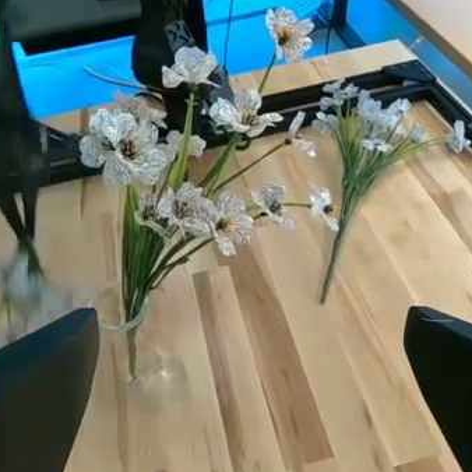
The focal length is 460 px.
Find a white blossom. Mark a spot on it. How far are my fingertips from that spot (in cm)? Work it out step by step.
Where the fingertips would meet: pixel (259, 327), depth ≈ 10.9 cm
White blossom: pixel (288, 30), depth ≈ 23.4 cm
Forward = object depth - fingertip depth = 23.4 - 10.9 = 12.5 cm
Right of the fingertips ≈ 2.7 cm
Down from the fingertips ≈ -13.3 cm
Total distance = √(forward² + right² + down²) = √(12.5² + 2.7² + (-13.3)²) = 18.5 cm
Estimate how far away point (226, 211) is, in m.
0.225
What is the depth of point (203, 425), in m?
0.420
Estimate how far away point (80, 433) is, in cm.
42.7
